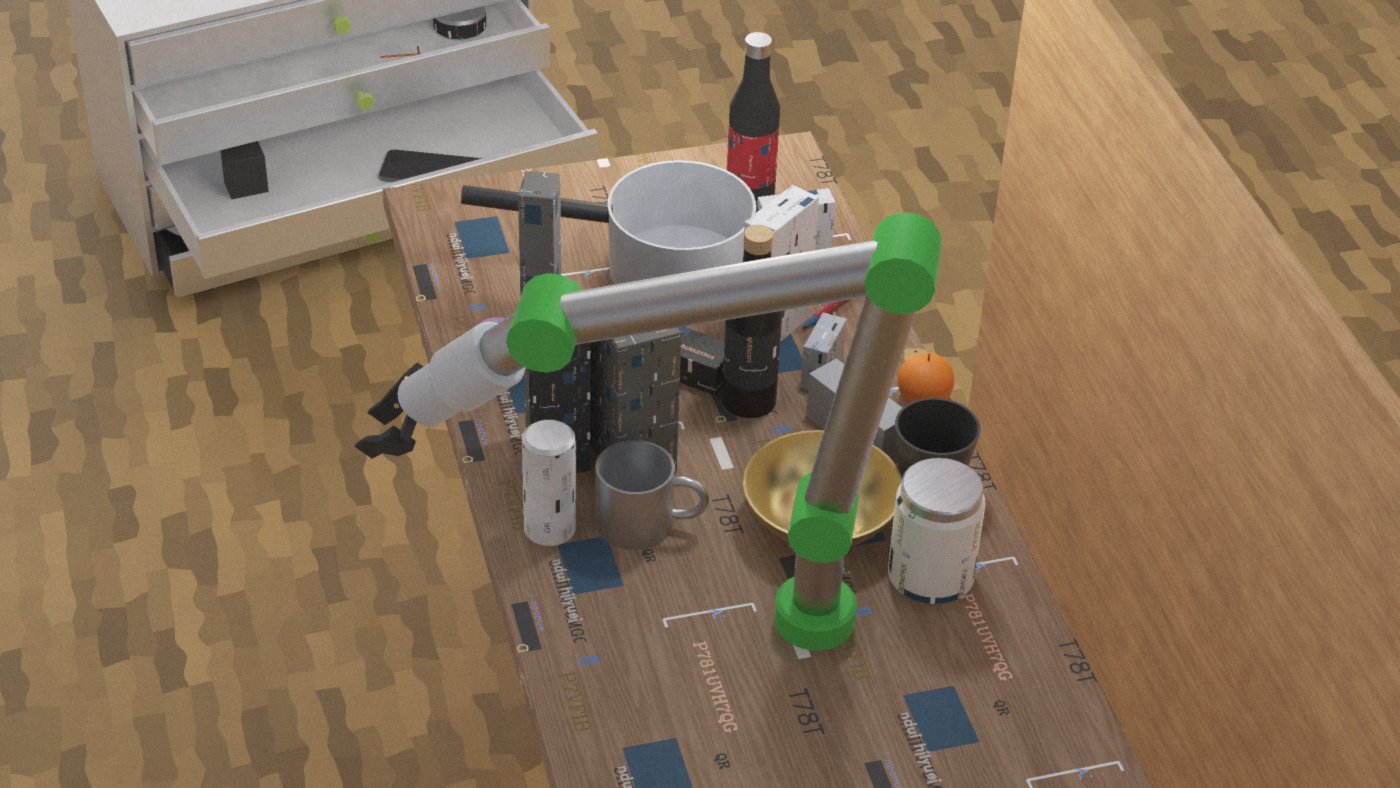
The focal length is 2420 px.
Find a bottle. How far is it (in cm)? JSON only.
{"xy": [752, 346], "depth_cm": 257.8}
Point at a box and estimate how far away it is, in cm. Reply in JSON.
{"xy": [823, 345], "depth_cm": 264.7}
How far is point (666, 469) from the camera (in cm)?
249.4
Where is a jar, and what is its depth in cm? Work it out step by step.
Location: (936, 531)
Opposite edges: (928, 602), (945, 459)
Apparent size = √((945 - 928)² + (602 - 459)²) = 144 px
True size ≈ 14.6 cm
Distance from the camera = focal length · true size / apparent size = 2420 · 14.6 / 144 = 245.4 cm
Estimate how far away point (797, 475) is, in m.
2.559
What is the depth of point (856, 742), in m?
2.303
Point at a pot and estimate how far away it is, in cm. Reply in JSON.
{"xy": [658, 218], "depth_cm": 288.3}
